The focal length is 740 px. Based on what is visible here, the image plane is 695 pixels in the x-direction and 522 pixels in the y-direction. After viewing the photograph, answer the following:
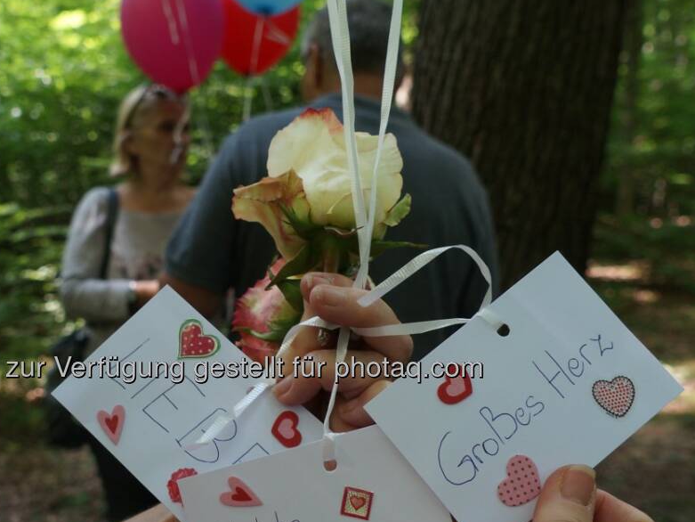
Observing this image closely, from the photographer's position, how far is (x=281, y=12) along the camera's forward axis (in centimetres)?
290

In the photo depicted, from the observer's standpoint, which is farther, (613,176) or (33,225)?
(613,176)

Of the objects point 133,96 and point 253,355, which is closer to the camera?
point 253,355

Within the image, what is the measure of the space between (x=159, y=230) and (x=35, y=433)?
2973 mm

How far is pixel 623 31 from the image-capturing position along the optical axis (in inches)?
91.9

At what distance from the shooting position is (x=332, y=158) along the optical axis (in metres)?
0.71

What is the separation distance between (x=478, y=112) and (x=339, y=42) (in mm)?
1586

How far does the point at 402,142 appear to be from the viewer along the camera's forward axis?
5.30 feet

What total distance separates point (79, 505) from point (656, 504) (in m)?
3.04

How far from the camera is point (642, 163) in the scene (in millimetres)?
9556

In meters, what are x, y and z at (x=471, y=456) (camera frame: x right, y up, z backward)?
(0.11, -0.18, -0.70)

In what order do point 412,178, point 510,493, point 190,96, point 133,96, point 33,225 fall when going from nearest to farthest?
point 510,493 → point 412,178 → point 133,96 → point 190,96 → point 33,225

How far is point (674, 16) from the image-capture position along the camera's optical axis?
10.7m

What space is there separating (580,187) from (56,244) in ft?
11.8

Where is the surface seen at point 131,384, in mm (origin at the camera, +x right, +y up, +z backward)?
(-221, -126, -730)

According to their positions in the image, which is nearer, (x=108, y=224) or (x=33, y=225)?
(x=108, y=224)

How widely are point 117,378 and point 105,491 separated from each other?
1.92 meters

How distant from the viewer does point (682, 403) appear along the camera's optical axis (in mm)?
5798

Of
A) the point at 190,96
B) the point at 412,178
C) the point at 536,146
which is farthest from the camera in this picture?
the point at 190,96

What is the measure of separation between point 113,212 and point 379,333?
6.65 ft

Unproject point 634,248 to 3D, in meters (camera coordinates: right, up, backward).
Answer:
(3.22, 0.12, -8.91)

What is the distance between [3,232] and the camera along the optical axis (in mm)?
4468

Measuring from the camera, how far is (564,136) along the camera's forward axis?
2261 millimetres
